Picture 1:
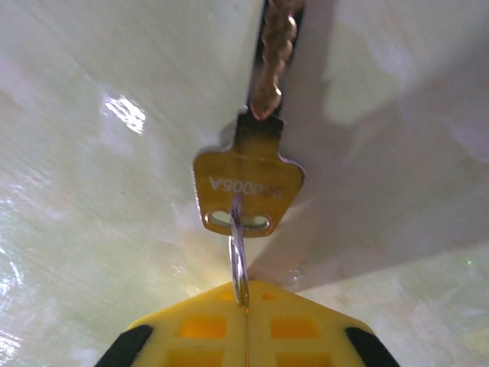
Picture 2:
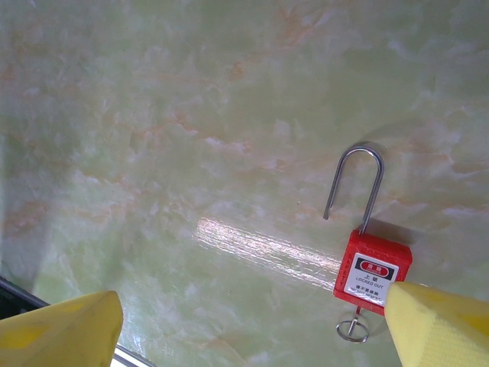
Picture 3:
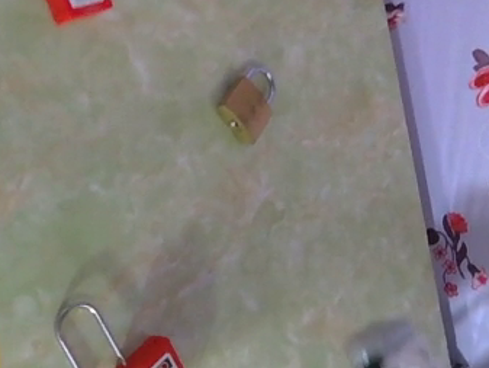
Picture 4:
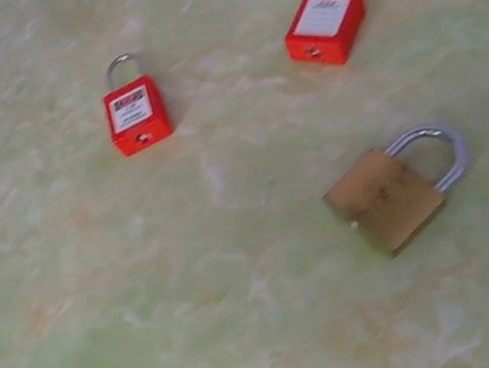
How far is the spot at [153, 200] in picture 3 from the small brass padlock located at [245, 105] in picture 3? 11.9 cm
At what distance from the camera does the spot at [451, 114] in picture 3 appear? 72.8 cm
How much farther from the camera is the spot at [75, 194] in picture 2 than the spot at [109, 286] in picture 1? 23.5 cm
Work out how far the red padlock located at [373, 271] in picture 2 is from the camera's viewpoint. 19.2 cm
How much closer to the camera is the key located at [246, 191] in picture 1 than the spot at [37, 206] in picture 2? 29.1 cm
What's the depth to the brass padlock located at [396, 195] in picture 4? 26.5 cm
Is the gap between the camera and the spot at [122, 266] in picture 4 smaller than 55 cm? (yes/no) yes
